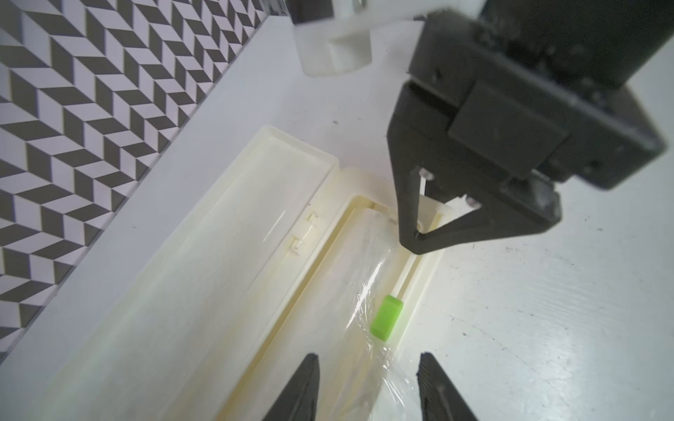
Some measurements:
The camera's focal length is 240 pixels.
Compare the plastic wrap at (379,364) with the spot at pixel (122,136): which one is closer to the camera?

plastic wrap at (379,364)

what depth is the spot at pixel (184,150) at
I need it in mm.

338

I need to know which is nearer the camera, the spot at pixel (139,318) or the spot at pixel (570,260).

spot at pixel (570,260)

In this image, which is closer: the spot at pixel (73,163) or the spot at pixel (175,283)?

spot at pixel (175,283)

